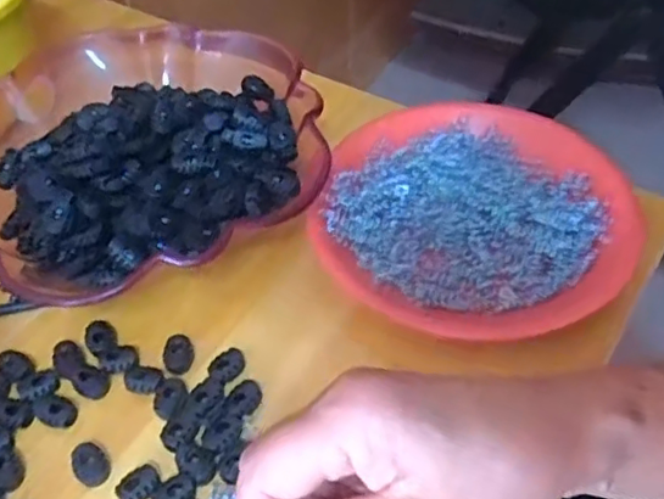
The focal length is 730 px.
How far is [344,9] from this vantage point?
147.2 centimetres

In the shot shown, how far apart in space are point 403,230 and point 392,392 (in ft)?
0.782

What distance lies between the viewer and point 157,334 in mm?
422

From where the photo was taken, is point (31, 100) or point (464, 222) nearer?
point (464, 222)

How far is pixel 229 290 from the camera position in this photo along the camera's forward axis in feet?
1.441

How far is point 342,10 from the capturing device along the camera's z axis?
147.6 centimetres

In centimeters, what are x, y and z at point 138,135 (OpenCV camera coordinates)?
(-12.6, -7.4, 47.0)

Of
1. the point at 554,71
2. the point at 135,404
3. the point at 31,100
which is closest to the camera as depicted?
the point at 135,404

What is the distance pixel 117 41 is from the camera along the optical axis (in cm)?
53.8

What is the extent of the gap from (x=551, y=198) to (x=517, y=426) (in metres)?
0.268

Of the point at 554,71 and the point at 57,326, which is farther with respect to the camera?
the point at 554,71

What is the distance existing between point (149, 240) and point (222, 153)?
8.2cm

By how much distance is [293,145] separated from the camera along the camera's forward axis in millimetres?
460

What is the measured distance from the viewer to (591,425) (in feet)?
0.762

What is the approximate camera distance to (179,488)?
1.172 ft

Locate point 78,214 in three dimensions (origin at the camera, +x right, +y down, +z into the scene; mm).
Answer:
(-149, -20, 423)

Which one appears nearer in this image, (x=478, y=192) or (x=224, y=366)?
(x=224, y=366)

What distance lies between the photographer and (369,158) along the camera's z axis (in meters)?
0.497

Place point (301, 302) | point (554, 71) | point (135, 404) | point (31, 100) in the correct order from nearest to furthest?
point (135, 404) < point (301, 302) < point (31, 100) < point (554, 71)

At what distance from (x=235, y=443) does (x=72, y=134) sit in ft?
0.817

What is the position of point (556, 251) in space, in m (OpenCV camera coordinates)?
(0.133, 0.001, 0.442)

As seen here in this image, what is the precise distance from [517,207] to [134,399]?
10.07 inches

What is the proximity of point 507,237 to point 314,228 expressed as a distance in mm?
117
